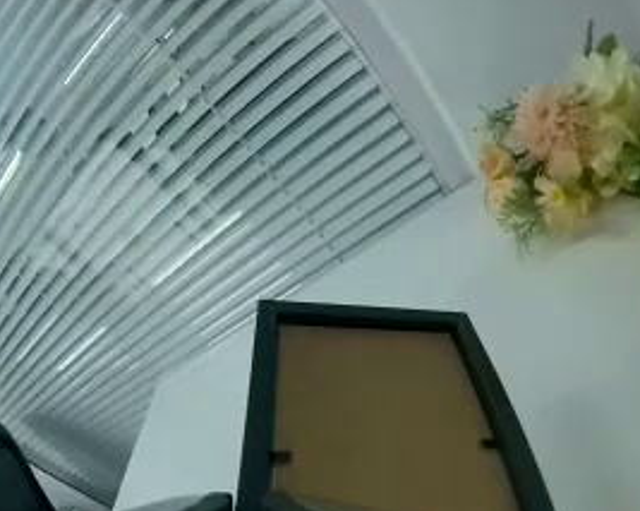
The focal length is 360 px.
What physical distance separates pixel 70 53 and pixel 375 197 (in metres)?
0.392

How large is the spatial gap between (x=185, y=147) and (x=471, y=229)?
0.315m

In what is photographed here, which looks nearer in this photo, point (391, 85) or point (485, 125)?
point (485, 125)

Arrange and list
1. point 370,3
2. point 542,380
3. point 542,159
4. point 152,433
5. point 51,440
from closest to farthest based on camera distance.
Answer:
point 542,380 < point 542,159 < point 370,3 < point 152,433 < point 51,440

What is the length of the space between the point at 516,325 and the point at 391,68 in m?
0.281

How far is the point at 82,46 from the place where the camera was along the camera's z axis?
32.7 cm

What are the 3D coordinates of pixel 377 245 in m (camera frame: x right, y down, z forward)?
(0.067, -0.012, 0.428)

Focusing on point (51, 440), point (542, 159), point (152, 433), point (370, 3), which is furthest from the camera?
point (51, 440)

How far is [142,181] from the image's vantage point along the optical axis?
405 mm

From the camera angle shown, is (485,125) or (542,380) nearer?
(542,380)

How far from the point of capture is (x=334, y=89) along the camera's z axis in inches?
15.26

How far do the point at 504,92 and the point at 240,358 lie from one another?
0.428 m

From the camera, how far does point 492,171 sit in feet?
1.029

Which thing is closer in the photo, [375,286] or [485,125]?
[485,125]

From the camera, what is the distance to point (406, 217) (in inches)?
17.47

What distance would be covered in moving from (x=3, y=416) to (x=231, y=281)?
69.3 cm

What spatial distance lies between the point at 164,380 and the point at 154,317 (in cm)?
11.4

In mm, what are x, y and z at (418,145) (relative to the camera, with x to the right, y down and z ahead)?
(113, -126, 417)

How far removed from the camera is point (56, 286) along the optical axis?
17.82 inches

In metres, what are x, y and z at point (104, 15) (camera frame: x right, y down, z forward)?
(-0.218, -0.271, 0.318)

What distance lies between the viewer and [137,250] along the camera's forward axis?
1.455ft

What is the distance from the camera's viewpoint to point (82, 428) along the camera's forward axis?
60.7cm

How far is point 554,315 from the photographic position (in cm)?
22.0
